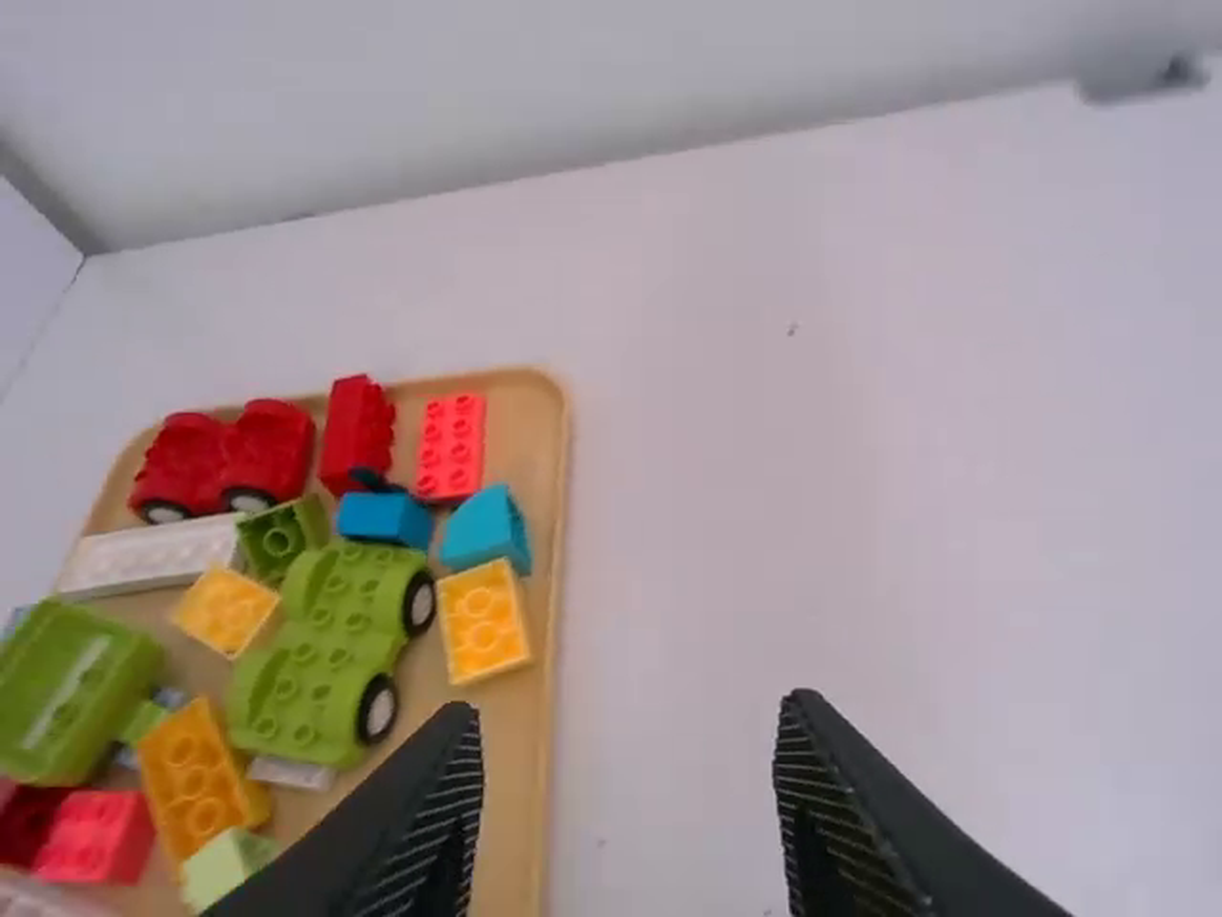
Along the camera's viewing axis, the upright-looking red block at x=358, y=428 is 36.7 centimetres out.
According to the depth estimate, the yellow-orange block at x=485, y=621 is 30.7 centimetres from the camera.
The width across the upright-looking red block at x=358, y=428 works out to 3.6 centimetres.
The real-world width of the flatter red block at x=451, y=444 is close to 3.6 centimetres.
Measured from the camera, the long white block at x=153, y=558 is 37.1 centimetres away.
